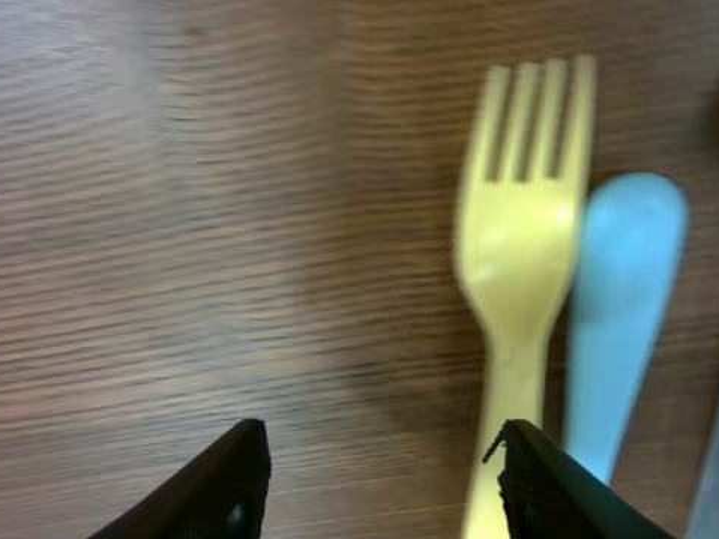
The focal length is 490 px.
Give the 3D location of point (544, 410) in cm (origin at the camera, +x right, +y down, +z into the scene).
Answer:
(5.0, 3.8, 12.8)

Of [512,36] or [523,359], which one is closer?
[512,36]

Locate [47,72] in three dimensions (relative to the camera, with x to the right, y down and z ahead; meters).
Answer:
(-0.061, -0.039, 0.099)

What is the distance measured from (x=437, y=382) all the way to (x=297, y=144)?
6.9 cm

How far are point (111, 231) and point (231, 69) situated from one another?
0.046 metres

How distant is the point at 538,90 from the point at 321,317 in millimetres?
69

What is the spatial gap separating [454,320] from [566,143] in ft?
0.157

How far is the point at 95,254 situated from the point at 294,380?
5.6 cm

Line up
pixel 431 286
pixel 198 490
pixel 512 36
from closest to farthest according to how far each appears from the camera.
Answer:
pixel 198 490, pixel 512 36, pixel 431 286

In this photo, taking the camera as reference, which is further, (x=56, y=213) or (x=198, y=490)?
(x=56, y=213)

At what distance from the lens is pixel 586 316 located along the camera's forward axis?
111 millimetres

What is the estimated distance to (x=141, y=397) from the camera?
0.432 ft

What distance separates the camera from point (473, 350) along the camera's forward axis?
0.399 ft

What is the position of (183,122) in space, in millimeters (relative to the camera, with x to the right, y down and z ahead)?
(-36, -30, 102)

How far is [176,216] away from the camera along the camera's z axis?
0.110 m

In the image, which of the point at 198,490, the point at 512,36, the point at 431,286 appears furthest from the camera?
the point at 431,286

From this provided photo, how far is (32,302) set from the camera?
0.121m

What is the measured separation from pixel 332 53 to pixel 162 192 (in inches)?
1.85

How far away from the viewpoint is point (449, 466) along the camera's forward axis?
5.45 inches

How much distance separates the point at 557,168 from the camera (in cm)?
9.8

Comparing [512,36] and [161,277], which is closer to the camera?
[512,36]

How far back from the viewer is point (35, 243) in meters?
0.115

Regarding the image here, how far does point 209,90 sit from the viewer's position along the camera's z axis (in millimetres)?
99
